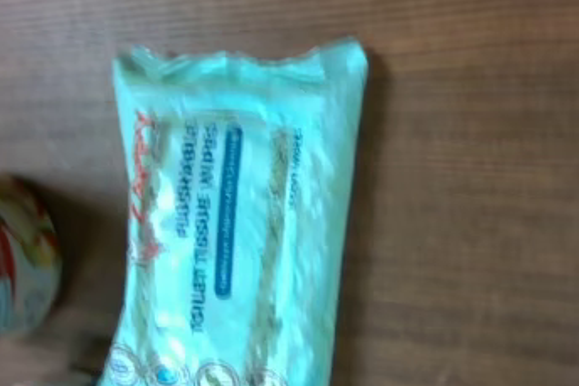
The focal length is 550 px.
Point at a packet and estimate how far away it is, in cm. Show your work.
Location: (239, 123)
Edges: (128, 236), (341, 248)
Size in pixels = √((341 - 128)² + (248 - 236)²) = 213 px
Actual size ≈ 6.3 cm
Distance from the camera = focal length · actual size / size in pixels = 550 · 6.3 / 213 = 16.3 cm
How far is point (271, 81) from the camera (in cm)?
15.6
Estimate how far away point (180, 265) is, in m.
0.157
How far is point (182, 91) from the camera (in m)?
0.159
